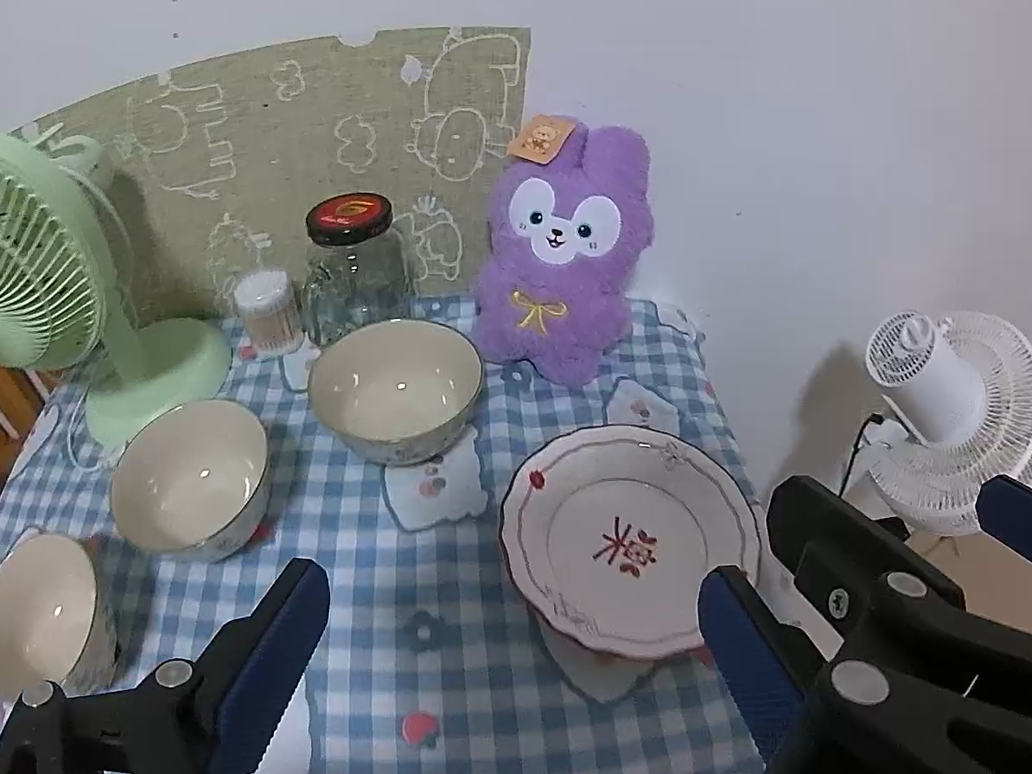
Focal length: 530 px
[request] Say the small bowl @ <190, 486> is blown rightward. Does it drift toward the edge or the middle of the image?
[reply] the middle
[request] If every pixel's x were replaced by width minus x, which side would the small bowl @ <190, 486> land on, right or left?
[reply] right
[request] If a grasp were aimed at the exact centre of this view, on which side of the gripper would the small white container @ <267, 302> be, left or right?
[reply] left
